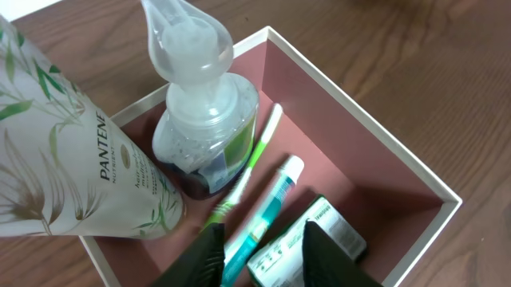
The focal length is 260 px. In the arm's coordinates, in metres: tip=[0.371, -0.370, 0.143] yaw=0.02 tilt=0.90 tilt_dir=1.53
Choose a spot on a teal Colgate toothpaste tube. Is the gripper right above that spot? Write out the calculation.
Teal Colgate toothpaste tube: at (238, 250)
Spot straight below the gripper: (244, 252)
Gap right in the picture: about -0.005 m
Gap up in the picture: about 0.001 m
Picture right, in the arm's axes = (cos(yaw), sin(yaw)) = (cos(0.02), sin(0.02)) = (1.000, 0.020)
Picture up, in the arm's axes = (-sin(yaw), cos(yaw)) = (-0.020, 1.000)
Move = gap right * picture right + gap up * picture up = -0.005 * (1.000, 0.020) + 0.001 * (-0.020, 1.000) = (-0.005, 0.001) m
Goal = tip + move = (0.371, -0.370) + (-0.005, 0.001) = (0.366, -0.369) m
Length of the move = sqrt((-0.005)^2 + 0.001^2) = 0.005 m
Lined up (within 0.02 m)? 0.005 < 0.02, so yes
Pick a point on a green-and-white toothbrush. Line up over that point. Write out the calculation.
Green-and-white toothbrush: at (231, 200)
Spot straight below the gripper: (244, 252)
Gap right in the picture: about -0.012 m
Gap up in the picture: about 0.043 m
Picture right, in the arm's axes = (cos(yaw), sin(yaw)) = (cos(0.02), sin(0.02)) = (1.000, 0.020)
Picture up, in the arm's axes = (-sin(yaw), cos(yaw)) = (-0.020, 1.000)
Move = gap right * picture right + gap up * picture up = -0.012 * (1.000, 0.020) + 0.043 * (-0.020, 1.000) = (-0.013, 0.043) m
Goal = tip + move = (0.371, -0.370) + (-0.013, 0.043) = (0.358, -0.327) m
Length of the move = sqrt((-0.013)^2 + 0.043^2) = 0.045 m
Lined up already (within 0.02 m)? 0.045 >= 0.02, so no
